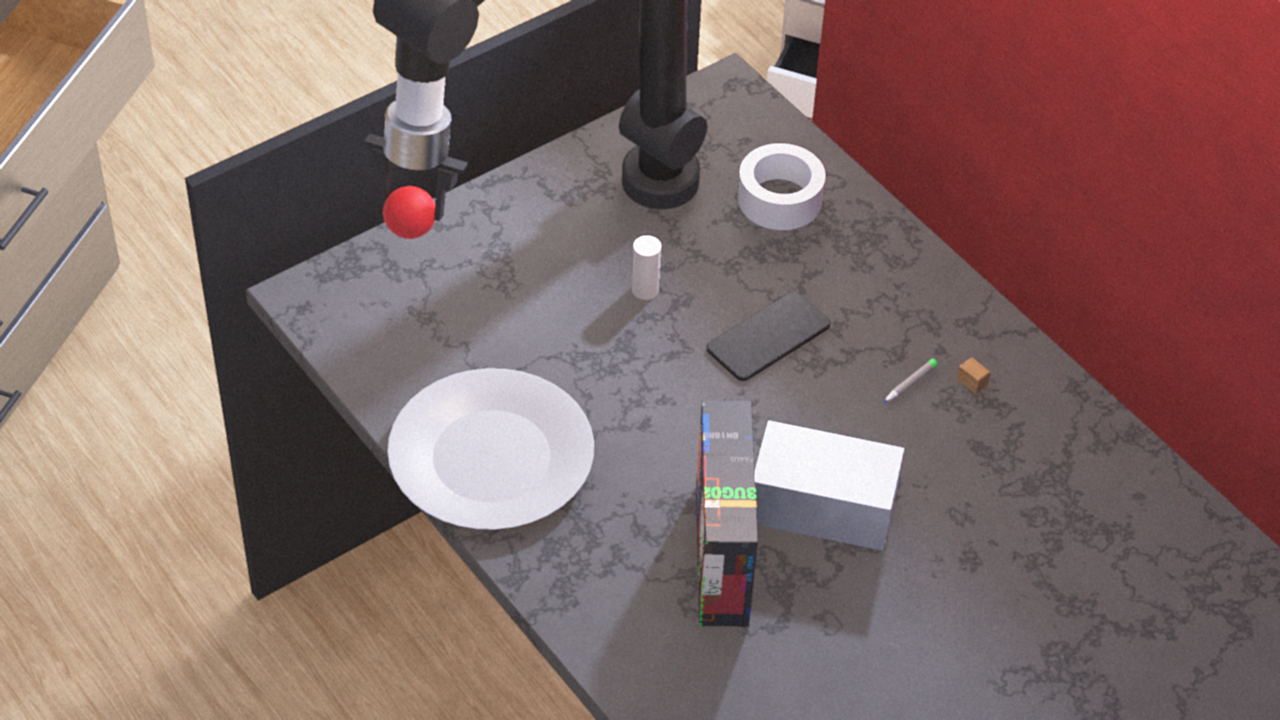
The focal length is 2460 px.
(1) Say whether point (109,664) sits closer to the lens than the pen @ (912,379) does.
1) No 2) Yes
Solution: 1
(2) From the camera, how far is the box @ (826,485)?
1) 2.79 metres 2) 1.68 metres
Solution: 1
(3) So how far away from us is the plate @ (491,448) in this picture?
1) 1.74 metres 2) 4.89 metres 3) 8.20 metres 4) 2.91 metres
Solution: 4
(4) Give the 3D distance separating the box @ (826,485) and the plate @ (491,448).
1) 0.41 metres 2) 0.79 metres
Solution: 1
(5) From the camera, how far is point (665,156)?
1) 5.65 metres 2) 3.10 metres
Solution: 2
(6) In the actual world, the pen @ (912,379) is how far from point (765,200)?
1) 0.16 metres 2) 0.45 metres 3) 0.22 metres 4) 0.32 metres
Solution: 4
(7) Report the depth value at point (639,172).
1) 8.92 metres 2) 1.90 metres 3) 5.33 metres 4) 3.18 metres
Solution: 4
